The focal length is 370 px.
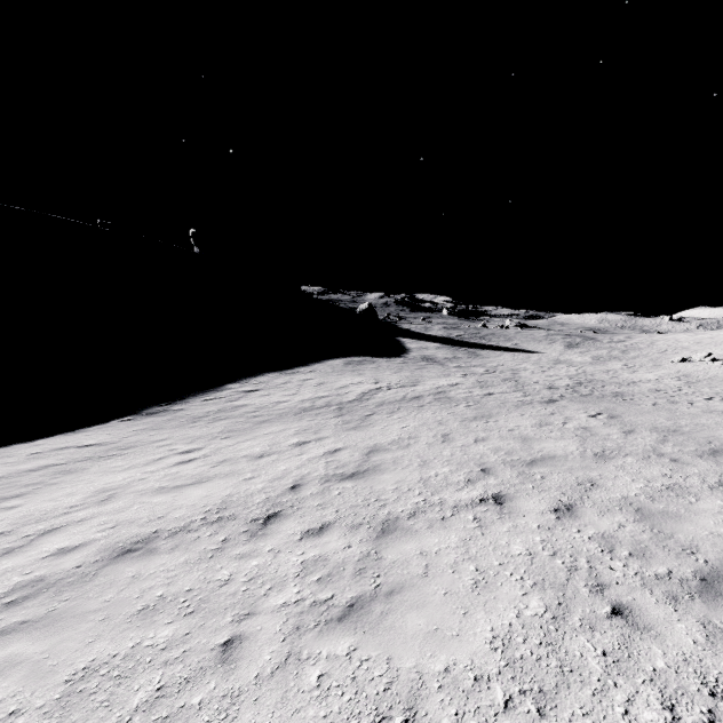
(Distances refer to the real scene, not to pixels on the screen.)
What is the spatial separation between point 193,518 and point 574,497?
23.1ft

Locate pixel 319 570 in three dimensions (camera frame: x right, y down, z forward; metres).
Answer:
(-0.58, 2.92, 5.11)

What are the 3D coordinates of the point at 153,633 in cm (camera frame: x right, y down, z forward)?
(-236, 309, 415)

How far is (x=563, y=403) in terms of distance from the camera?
1431 centimetres

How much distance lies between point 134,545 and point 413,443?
22.3 feet

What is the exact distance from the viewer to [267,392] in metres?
19.5

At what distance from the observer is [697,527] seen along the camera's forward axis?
5430 mm

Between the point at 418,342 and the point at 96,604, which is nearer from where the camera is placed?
the point at 96,604

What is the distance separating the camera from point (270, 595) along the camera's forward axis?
468 centimetres

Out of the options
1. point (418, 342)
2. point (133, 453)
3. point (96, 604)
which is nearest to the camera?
point (96, 604)

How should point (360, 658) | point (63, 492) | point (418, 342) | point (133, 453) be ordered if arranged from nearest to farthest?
point (360, 658)
point (63, 492)
point (133, 453)
point (418, 342)

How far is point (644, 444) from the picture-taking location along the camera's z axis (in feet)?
30.1

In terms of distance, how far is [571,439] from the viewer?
32.2 feet

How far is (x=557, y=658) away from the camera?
3416 millimetres

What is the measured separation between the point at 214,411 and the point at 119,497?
8.30 meters

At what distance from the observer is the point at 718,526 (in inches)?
214

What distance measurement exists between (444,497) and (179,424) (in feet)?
38.1

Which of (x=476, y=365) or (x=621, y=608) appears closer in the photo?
(x=621, y=608)

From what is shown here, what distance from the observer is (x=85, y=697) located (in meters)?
3.40

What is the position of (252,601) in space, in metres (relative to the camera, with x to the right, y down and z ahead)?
(-1.37, 3.02, 4.60)

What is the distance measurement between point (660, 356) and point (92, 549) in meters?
38.1

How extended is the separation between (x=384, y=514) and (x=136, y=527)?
457cm

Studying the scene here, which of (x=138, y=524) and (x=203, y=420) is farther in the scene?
(x=203, y=420)
